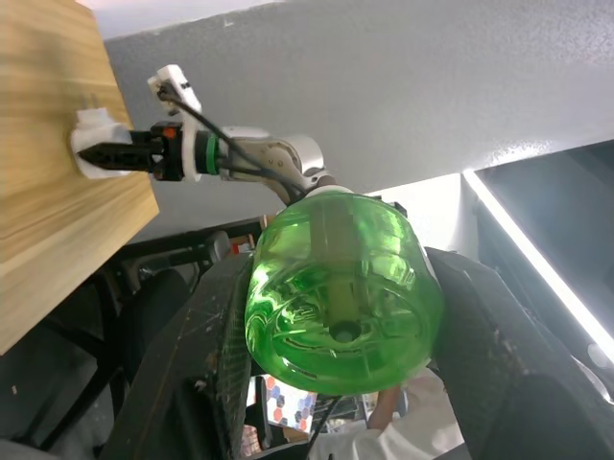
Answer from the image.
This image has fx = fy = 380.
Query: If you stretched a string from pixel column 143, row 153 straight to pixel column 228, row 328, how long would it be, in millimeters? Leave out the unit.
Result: 387
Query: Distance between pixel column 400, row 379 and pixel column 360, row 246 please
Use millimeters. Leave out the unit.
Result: 32
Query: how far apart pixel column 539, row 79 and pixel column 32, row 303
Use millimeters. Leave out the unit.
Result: 1007
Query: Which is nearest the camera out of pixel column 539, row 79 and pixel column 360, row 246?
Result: pixel column 360, row 246
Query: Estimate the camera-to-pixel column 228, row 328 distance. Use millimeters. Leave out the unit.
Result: 66
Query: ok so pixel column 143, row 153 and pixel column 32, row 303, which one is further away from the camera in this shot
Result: pixel column 143, row 153
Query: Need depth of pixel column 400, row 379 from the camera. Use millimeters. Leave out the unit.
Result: 82
